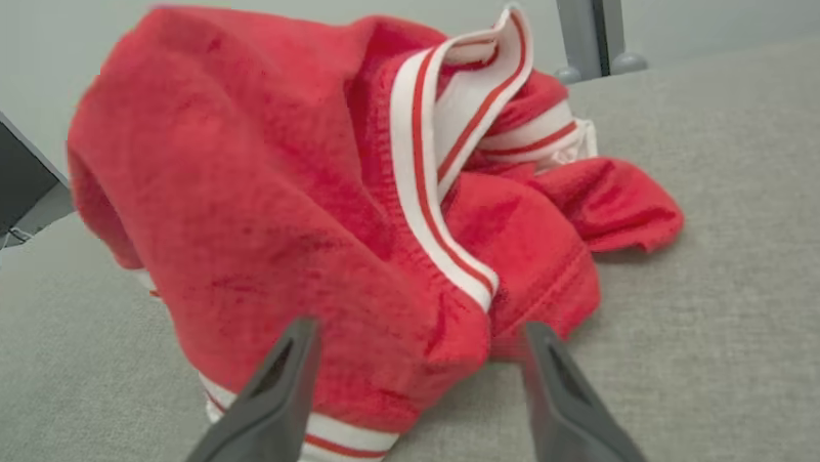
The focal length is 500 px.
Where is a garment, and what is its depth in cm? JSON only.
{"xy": [304, 210], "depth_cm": 13.0}
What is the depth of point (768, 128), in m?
0.22
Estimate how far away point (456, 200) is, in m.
0.18
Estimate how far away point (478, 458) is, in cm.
16.2
